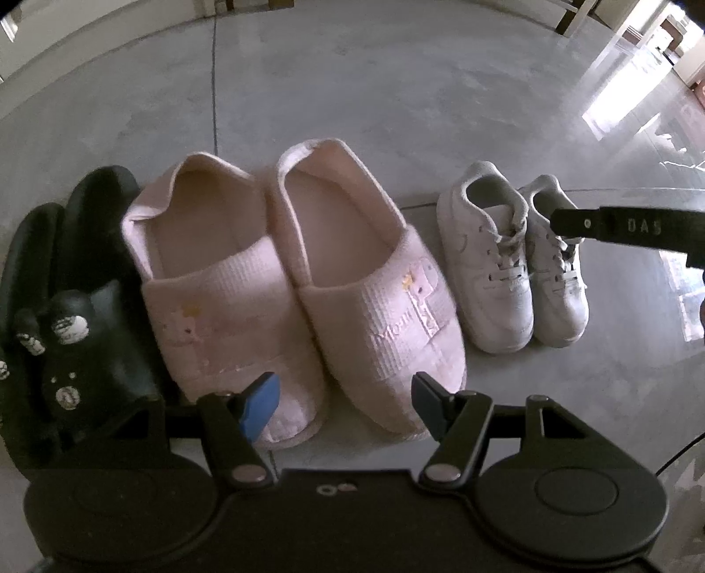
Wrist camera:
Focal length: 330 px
> What is the depth value of the point at [371, 430] (meters)?
The point at [371, 430] sits about 0.232 meters away.
> Is the gap between the camera and the point at [539, 437] smaller than 0.1 meters?
yep
> What distance separates the point at [99, 172] from the camera (meters)?
The camera is 0.224 meters from the point at [99, 172].
> Tell me how far into the scene the point at [125, 384] sits, measured from the camera. Answer in meters.
Depth: 0.174 meters.
> Give an estimate of the distance between the point at [99, 172] and the point at [188, 58]. Answer in meters.
Around 0.213 meters, point to point.
> Depth comparison between the point at [216, 260] and the point at [414, 144]: which is farther?
The point at [414, 144] is farther.
